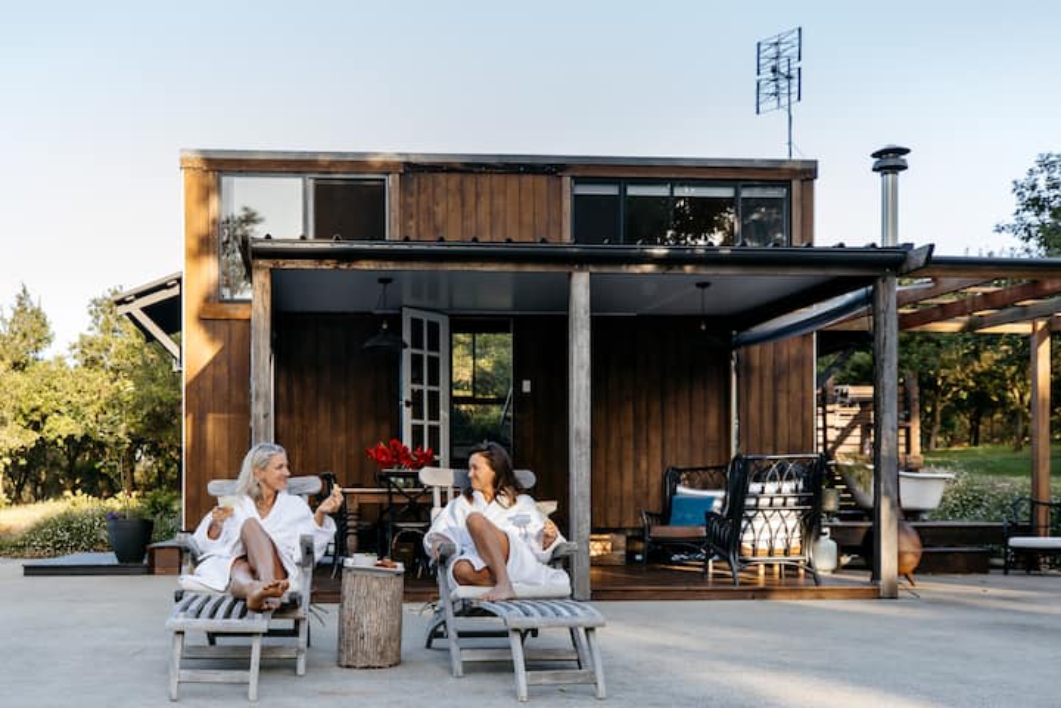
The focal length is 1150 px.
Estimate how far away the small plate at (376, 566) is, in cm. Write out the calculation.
Edges: (341, 562), (404, 567)
Physical span ≈ 30.2 cm
Span in the image = √((404 − 341)² + (567 − 562)²) = 63 px
Distance = focal length × physical span / span in the image = 1150 × 30.2 / 63 = 551.3 cm
